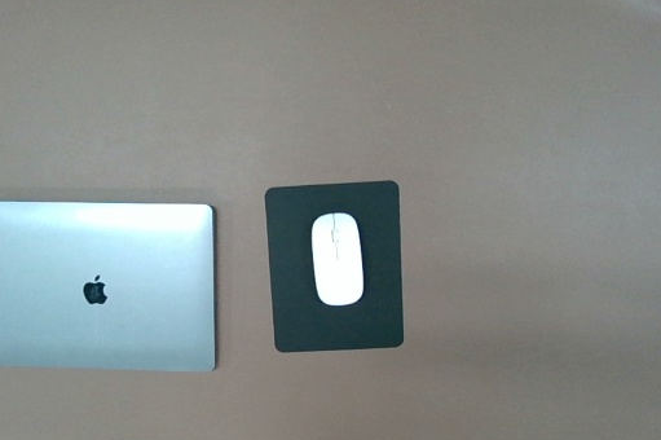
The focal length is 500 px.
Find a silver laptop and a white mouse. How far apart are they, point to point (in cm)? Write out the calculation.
Silver laptop: at (96, 285), depth ≈ 63.0 cm
White mouse: at (334, 233), depth ≈ 60.1 cm
Offset across the image ≈ 30.5 cm
Depth offset = 63.0 - 60.1 = 2.9 cm
Straight-line distance = √(offset across the image² + depth offset²) = √(30.5² + 2.9²) = 30.6 cm
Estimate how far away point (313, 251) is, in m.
0.602
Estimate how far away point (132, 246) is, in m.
0.622
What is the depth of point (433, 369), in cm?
64.7
